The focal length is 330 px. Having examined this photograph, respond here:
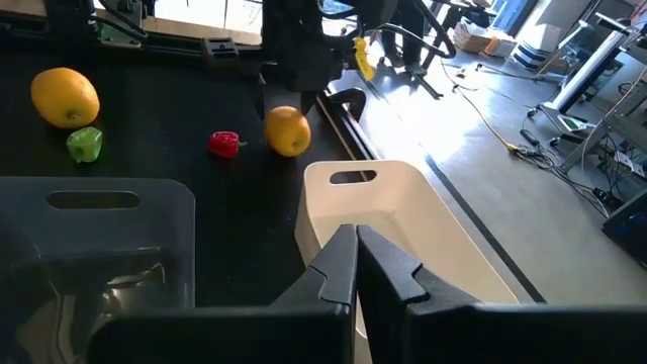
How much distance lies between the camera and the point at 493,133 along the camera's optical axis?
274.4cm

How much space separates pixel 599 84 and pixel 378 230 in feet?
14.497

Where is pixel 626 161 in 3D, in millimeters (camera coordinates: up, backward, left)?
(159, -2412, -2206)

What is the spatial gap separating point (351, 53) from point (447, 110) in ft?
8.872

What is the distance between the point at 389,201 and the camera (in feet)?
1.288

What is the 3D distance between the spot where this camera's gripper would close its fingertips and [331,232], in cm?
26.0

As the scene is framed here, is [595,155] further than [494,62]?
No

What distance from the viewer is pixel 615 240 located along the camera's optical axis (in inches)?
82.51

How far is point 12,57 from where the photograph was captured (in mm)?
430

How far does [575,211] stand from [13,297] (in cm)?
273.7

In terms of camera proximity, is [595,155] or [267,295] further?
[595,155]

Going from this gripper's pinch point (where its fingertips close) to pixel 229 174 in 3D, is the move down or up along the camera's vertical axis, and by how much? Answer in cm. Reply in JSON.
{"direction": "up", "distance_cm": 2.8}

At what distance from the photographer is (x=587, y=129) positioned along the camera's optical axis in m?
2.904

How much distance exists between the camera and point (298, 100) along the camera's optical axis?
0.564 metres

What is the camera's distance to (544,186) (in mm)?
2338

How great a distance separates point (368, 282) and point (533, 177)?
2.754 m

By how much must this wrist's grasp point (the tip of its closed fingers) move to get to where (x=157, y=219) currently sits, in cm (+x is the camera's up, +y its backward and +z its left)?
(-1.3, -16.8, 15.6)

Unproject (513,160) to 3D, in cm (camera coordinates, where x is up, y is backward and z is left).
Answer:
(17.2, -251.0, -141.5)

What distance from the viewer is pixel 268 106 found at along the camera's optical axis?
52.1 centimetres

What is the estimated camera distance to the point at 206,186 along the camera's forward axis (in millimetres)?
366

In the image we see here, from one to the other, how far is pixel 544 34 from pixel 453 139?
111.31 inches

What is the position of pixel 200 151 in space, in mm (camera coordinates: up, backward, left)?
(39, -405, 158)

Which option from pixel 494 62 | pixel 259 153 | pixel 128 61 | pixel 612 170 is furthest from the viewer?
pixel 494 62

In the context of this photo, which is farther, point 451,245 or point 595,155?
point 595,155

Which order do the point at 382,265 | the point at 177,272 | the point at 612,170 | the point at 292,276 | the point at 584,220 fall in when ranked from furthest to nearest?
the point at 612,170, the point at 584,220, the point at 292,276, the point at 177,272, the point at 382,265

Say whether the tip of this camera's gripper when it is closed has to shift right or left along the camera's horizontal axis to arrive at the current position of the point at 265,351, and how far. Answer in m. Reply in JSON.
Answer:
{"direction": "left", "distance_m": 0.017}

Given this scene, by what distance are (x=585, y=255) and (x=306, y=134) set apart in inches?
85.10
